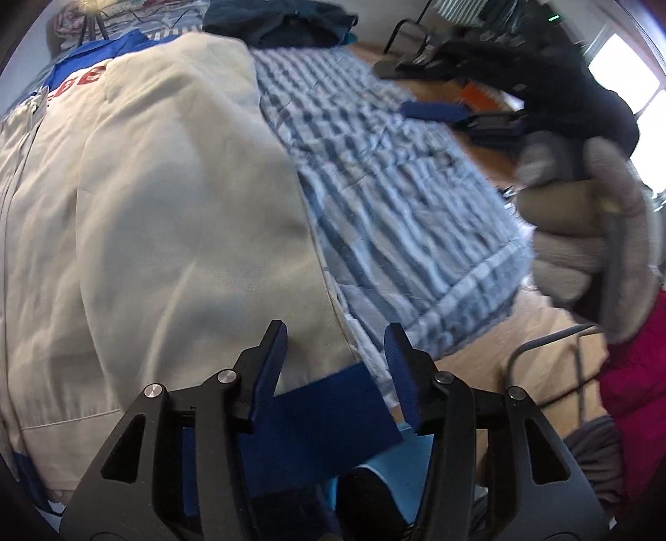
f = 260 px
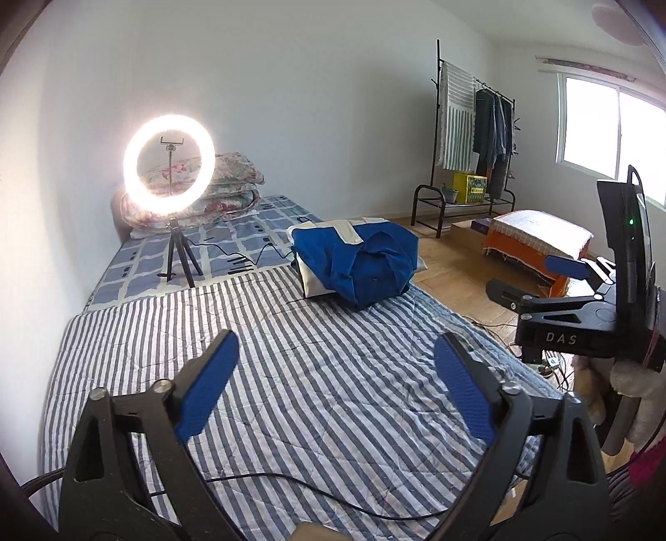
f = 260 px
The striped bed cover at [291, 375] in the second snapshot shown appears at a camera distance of 40 centimetres.
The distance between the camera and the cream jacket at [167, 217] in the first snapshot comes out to 12 centimetres.
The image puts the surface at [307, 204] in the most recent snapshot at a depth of 184 centimetres.
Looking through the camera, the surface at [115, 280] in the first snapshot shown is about 10 centimetres away.
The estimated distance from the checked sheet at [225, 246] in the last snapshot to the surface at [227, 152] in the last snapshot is 86 centimetres.
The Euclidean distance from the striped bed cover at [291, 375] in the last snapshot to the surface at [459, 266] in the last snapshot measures 138 centimetres.
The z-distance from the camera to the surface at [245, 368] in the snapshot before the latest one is 8 centimetres.
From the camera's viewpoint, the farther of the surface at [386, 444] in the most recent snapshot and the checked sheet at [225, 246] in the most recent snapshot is the checked sheet at [225, 246] in the most recent snapshot.
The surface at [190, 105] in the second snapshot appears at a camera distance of 116 centimetres.
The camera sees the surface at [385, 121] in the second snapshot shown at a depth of 181 centimetres.
